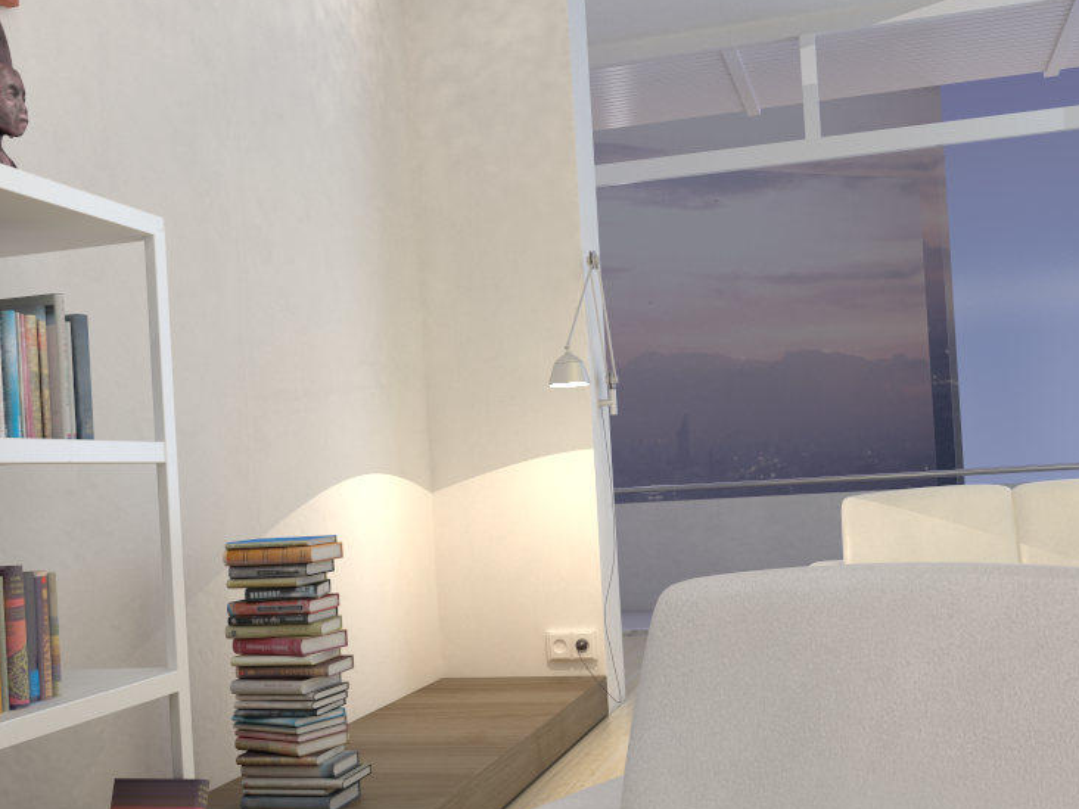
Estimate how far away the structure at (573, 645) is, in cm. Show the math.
Endpoints: (546, 645), (595, 644)
True size: about 20.2 cm
Size in pixels = sqrt((595 - 546)^2 + (645 - 644)^2) = 49 px
Focal length: about 1310 px
Depth = focal length * true size / size in pixels = 1310 * 20.2 / 49 = 540.0 cm
